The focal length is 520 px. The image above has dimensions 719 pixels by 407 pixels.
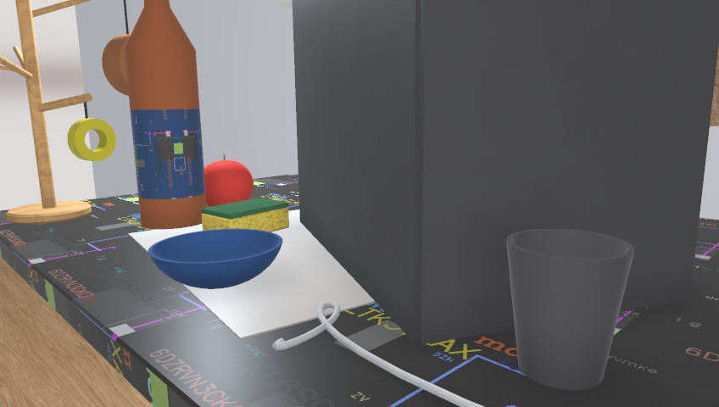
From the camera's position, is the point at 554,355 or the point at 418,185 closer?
the point at 554,355

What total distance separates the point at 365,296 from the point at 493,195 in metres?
0.150

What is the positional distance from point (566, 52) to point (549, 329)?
0.181 m

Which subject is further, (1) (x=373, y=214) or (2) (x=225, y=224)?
(2) (x=225, y=224)

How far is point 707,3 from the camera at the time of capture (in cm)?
37.2

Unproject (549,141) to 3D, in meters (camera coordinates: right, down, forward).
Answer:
(0.128, -0.042, 0.352)

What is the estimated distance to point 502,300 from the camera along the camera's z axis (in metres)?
0.363

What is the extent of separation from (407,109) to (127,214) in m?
0.596

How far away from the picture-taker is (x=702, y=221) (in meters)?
0.694

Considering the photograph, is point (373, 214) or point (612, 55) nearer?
point (612, 55)

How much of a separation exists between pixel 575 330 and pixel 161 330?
0.920ft

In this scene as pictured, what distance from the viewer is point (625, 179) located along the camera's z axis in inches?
14.86

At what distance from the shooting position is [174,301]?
1.431ft

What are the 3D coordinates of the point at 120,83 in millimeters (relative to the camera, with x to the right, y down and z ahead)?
(-378, -190, 824)

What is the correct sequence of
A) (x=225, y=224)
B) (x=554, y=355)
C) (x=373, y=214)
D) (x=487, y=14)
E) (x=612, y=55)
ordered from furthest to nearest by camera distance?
(x=225, y=224) → (x=373, y=214) → (x=612, y=55) → (x=487, y=14) → (x=554, y=355)

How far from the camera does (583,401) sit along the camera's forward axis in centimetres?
28.3

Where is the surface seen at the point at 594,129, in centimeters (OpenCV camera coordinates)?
(16.3, -5.2, 36.2)

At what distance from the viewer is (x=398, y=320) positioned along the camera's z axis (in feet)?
1.237

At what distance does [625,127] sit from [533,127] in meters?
0.076

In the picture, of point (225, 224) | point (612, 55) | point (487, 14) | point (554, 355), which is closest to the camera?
point (554, 355)

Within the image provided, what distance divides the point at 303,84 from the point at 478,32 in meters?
0.348

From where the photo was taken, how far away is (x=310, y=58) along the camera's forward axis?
58.8 cm

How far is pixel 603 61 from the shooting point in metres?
0.354
